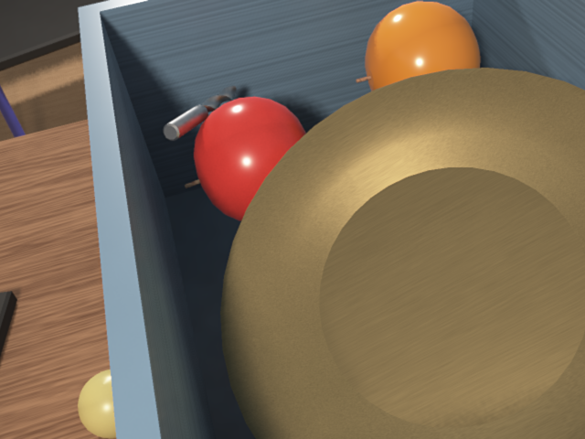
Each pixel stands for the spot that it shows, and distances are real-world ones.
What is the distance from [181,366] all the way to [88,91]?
159mm

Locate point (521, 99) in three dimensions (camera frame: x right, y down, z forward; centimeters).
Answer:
(11.4, -6.0, 32.1)

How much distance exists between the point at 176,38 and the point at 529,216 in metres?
0.274

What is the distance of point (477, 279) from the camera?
0.309m

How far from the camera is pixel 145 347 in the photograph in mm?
229

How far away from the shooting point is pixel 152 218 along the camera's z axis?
38.2 centimetres

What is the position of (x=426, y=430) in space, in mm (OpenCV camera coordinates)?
(60, 95, 291)

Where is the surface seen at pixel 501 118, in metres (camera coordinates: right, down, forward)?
(0.106, -0.051, 0.326)

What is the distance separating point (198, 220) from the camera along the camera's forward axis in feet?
1.706

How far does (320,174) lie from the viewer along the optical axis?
0.357 meters

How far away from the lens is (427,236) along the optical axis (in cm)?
32.8

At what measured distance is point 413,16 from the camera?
16.30 inches

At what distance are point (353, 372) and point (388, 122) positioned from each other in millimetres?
134

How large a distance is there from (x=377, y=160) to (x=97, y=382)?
0.673 ft

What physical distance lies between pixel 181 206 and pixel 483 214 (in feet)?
0.934

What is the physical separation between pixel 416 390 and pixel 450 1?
32.1 cm

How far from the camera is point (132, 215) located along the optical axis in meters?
0.295

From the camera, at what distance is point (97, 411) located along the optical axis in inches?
14.57
